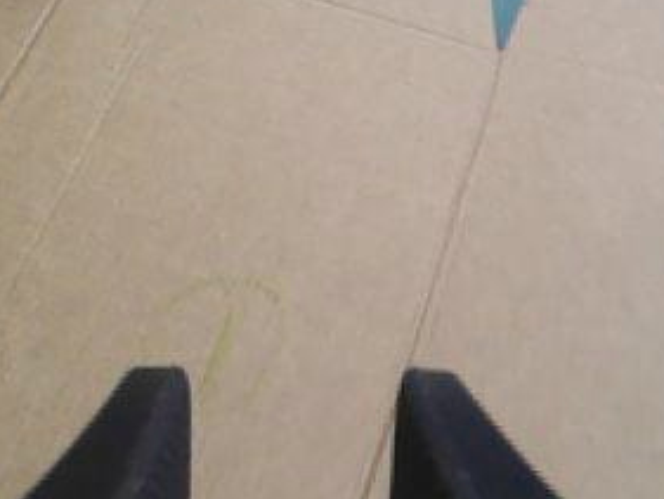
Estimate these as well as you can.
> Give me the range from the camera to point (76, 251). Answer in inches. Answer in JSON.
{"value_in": 17.0}
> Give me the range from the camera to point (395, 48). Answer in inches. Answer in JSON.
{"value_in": 20.4}
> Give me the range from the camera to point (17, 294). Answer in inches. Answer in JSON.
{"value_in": 16.5}
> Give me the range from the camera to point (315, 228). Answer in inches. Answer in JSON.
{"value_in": 17.8}
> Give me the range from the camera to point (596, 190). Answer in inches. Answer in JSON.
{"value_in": 18.8}
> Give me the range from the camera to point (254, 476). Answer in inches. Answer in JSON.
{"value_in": 15.3}
